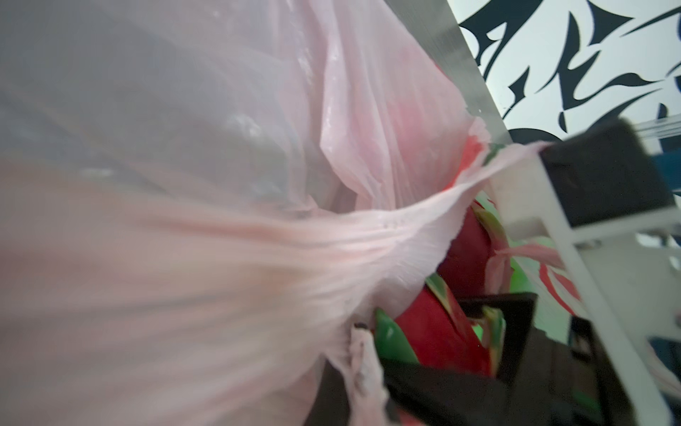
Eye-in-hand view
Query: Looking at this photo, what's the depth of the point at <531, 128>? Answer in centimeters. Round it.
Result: 71
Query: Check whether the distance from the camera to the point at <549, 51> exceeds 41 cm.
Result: Yes.
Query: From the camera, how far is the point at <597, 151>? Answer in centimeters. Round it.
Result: 7
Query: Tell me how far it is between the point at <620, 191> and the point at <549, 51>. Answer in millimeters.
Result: 669
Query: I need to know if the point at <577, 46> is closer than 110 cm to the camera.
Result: Yes.
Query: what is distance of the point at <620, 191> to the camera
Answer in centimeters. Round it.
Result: 7
